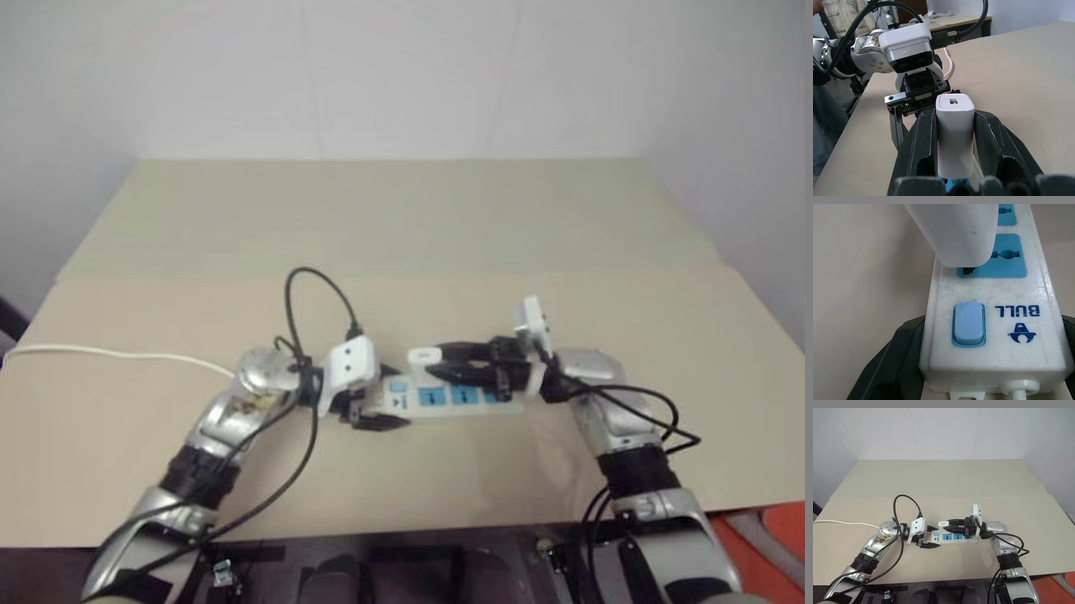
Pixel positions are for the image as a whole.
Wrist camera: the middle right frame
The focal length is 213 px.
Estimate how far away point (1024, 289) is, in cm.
9.4
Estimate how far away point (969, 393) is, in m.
0.092
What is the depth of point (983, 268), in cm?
10.2
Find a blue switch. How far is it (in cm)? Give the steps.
Location: (968, 322)
Endpoints: (968, 301), (968, 347)
Apparent size = 347 - 301 = 46 px
Real size ≈ 1.9 cm
Depth = focal length * real size / apparent size = 213 * 1.9 / 46 = 8.8 cm
